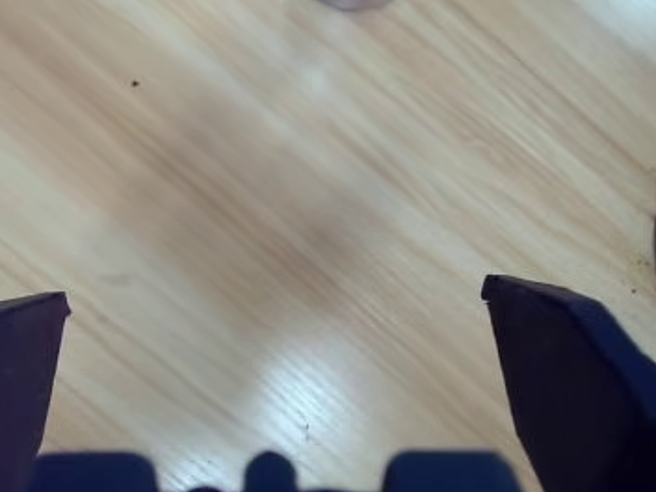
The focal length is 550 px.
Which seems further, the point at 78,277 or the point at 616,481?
the point at 78,277

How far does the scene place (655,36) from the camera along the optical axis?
0.303 metres

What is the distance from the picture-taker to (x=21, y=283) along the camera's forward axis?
246 mm

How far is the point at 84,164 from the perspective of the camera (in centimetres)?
25.6

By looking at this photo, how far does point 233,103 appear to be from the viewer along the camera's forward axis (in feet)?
0.883

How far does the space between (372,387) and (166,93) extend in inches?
6.72

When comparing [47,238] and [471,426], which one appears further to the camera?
[471,426]

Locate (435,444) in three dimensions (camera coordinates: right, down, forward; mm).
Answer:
(53, 97, 267)

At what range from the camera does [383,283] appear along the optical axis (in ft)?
0.890

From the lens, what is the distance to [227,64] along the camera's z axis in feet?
0.888

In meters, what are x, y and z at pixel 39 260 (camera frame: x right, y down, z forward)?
(-0.135, 0.006, 0.248)

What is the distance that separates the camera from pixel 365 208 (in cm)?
27.4

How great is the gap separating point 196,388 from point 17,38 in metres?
0.184

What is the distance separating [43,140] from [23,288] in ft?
0.230

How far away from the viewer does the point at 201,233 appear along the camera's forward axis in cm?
26.1

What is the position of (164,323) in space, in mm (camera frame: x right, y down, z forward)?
(-77, 37, 253)

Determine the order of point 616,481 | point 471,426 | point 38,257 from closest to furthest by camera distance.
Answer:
point 616,481
point 38,257
point 471,426

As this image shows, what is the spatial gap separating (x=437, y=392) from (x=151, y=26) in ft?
0.725

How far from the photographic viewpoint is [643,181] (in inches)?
11.63

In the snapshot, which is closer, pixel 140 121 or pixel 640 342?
pixel 140 121

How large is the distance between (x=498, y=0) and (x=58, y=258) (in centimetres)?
24.4

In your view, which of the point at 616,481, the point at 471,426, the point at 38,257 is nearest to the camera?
the point at 616,481

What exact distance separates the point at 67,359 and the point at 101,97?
12.4 cm
